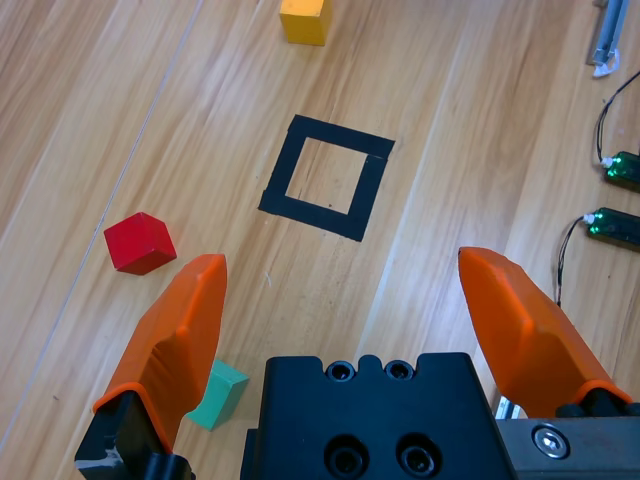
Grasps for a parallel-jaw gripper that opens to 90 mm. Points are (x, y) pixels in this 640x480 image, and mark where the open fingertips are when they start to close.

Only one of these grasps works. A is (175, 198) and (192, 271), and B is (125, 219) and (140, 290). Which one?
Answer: B

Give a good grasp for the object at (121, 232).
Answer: [[131, 212], [166, 283]]

